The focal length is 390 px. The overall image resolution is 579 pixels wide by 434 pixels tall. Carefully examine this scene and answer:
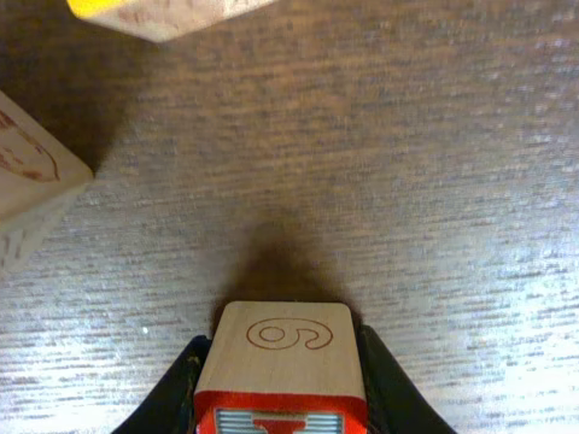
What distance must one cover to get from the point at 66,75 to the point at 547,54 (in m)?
0.096

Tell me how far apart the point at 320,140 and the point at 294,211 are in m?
0.017

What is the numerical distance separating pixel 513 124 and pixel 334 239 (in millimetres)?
44

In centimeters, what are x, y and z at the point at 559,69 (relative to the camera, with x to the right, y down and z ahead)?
(5.3, -2.9, 7.8)

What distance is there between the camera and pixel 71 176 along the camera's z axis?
3.09 inches

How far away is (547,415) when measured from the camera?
10.4 cm

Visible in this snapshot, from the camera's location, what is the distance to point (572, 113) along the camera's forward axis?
8.0 cm

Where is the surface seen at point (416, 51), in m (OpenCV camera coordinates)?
(0.025, -0.032, 0.077)

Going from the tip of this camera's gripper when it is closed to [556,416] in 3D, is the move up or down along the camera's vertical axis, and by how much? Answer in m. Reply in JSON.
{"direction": "down", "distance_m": 0.018}

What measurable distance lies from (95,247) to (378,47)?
7.7 cm

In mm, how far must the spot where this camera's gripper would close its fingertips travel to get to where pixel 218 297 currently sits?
19

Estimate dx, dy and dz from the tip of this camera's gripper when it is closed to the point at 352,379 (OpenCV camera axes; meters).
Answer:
(0.016, -0.004, -0.022)

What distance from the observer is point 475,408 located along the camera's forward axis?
104mm

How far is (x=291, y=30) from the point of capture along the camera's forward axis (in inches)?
3.01

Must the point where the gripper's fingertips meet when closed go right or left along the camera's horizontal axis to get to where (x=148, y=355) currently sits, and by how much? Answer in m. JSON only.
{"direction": "left", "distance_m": 0.032}

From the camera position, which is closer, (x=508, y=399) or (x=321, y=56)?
(x=321, y=56)

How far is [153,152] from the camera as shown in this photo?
8.4cm

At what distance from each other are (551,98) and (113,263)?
102 mm

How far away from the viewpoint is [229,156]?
84mm

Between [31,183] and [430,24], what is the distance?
0.080 metres

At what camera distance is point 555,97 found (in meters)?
0.079

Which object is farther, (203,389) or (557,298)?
(557,298)

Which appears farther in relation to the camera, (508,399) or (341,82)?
(508,399)

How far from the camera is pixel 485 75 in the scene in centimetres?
7.8

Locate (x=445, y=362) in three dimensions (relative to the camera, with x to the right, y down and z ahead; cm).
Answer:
(3.9, 3.7, 10.0)
